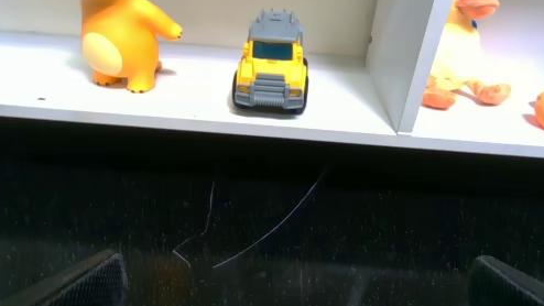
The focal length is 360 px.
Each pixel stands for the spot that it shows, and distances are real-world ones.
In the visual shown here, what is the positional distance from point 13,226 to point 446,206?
40.9cm

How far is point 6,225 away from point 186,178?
162 mm

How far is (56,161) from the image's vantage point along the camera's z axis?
0.390 metres

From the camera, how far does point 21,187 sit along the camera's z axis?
35.0 cm

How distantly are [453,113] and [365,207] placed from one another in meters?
0.121

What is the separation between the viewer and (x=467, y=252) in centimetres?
31.0

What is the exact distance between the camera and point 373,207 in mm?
355

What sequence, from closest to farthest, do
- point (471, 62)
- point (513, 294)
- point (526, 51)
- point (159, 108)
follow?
1. point (513, 294)
2. point (159, 108)
3. point (471, 62)
4. point (526, 51)

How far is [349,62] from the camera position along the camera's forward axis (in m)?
0.434

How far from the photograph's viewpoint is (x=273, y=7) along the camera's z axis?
429 millimetres

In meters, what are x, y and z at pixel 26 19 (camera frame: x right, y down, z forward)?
(-0.312, -0.170, 0.461)

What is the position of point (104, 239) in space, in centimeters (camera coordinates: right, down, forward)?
(-14.2, 7.4, 30.0)

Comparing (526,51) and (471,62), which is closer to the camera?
(471,62)

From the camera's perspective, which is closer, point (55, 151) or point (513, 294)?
point (513, 294)

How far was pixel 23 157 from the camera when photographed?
391mm

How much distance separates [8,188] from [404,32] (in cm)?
39.5

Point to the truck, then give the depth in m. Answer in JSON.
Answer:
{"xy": [272, 61], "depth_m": 0.287}

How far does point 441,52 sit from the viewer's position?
0.336 metres
